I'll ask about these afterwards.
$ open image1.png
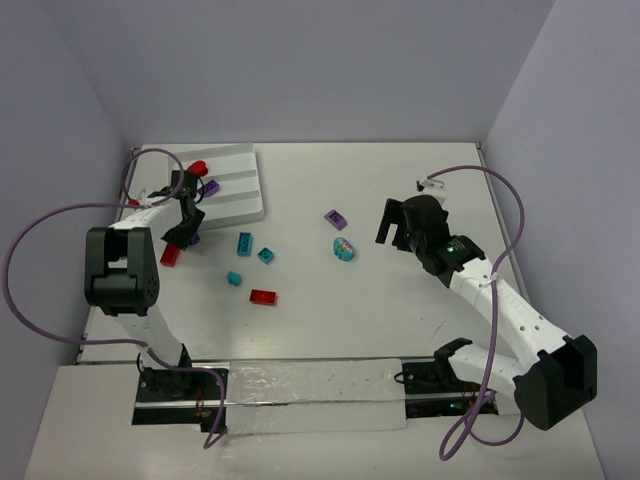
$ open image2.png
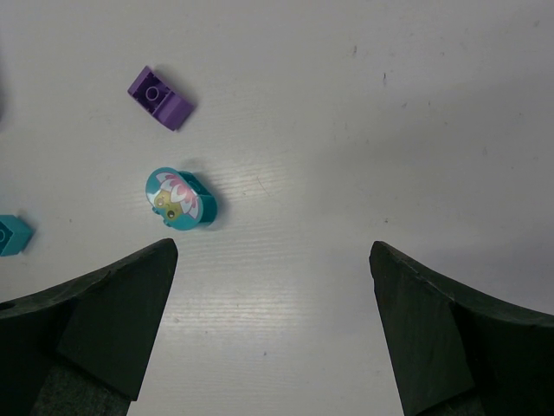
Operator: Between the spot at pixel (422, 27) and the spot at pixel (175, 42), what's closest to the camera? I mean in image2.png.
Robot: the spot at pixel (422, 27)
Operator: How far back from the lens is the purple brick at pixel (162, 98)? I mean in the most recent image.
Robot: 12.3 inches
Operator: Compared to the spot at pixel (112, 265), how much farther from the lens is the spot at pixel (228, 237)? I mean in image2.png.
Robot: 8.0 inches
